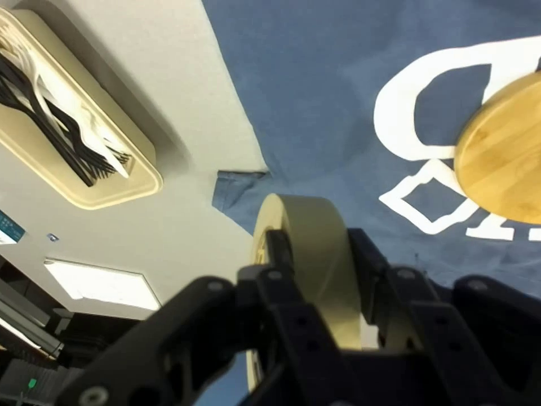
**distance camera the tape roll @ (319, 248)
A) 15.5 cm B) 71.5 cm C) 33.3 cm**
A

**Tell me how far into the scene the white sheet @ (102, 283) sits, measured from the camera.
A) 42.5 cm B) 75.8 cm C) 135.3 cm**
B

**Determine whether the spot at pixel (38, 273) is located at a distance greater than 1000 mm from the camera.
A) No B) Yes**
A

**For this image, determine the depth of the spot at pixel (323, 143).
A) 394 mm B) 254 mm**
A

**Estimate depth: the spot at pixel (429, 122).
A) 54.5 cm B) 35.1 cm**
B

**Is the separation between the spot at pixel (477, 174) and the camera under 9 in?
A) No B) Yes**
A

